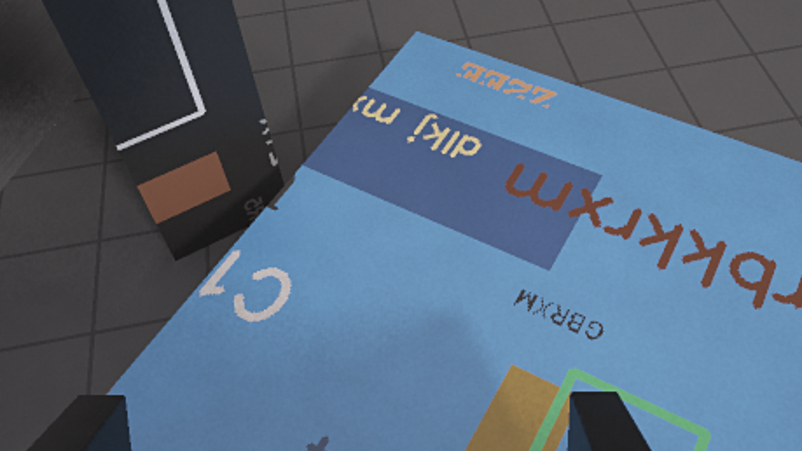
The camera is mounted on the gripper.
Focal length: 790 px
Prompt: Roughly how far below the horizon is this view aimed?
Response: ~53°

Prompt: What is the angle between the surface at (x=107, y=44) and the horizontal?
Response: ~90°

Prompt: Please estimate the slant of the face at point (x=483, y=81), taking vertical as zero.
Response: ~90°

